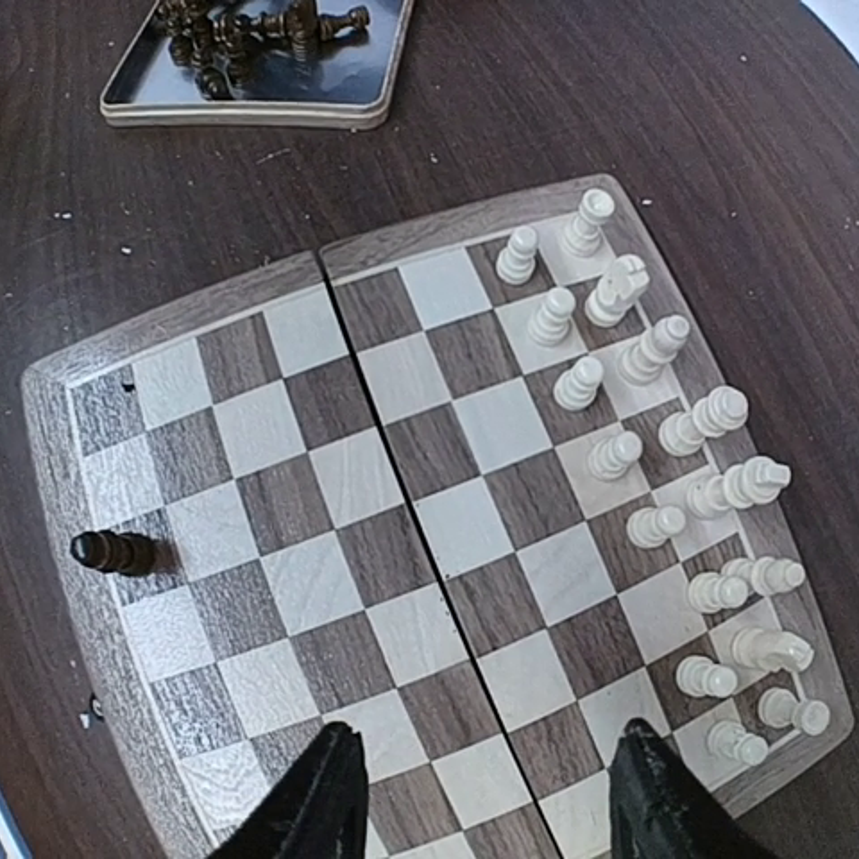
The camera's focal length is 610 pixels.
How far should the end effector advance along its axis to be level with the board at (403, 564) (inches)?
4.4 in.
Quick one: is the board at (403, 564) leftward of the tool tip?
Yes.
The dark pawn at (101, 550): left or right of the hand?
Left.
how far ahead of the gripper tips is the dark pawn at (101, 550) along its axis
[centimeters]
7.3 cm.
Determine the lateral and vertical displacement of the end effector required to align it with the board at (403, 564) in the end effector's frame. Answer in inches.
Left by 1.1 in and down by 1.7 in.
